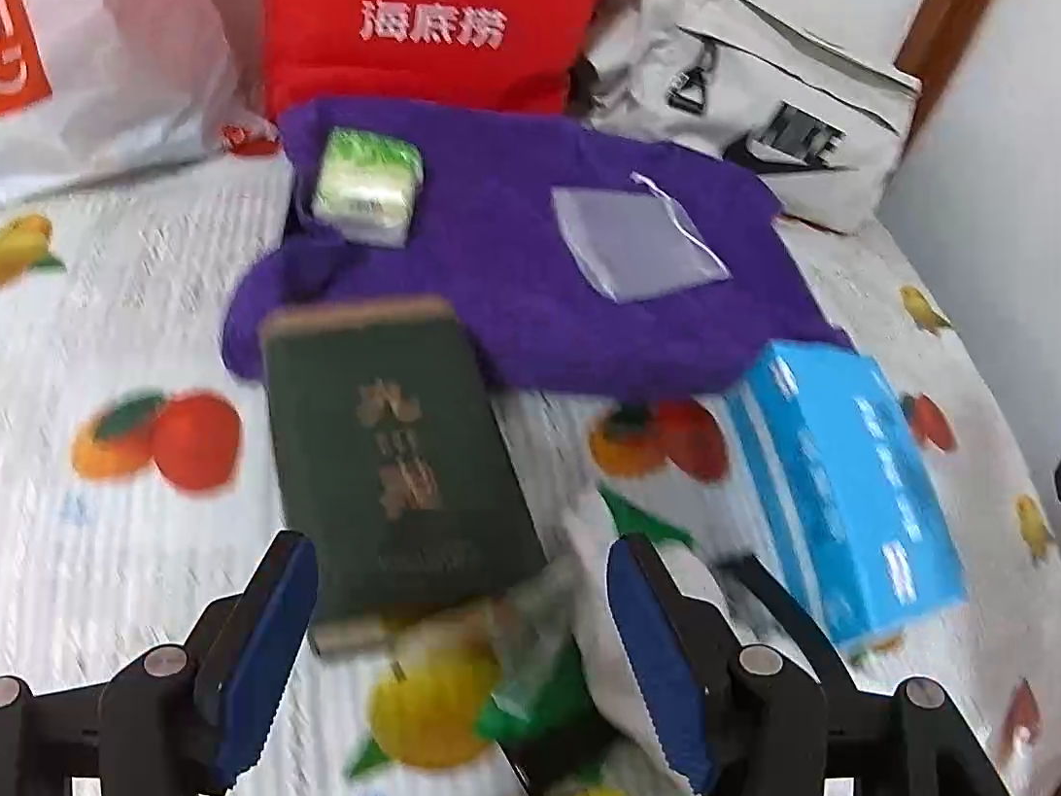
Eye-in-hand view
Where along the depth axis is the grey Nike pouch at pixel (755, 106), counting from the camera?
(a) 39 cm
(b) 77 cm
-> a
Is the dark green book more than 5.7 cm in width?
(a) No
(b) Yes
-> b
From this vantage point, how far off is the small sheer pouch at pixel (632, 241)?
(a) 16 cm
(b) 8 cm
(c) 3 cm
(d) 36 cm
-> d
Of the two, the green tissue pack and the dark green book, which one is farther back?
(a) the green tissue pack
(b) the dark green book
-> a
which one closer to camera, the purple fuzzy cloth or the blue tissue box?
(a) the blue tissue box
(b) the purple fuzzy cloth
-> a
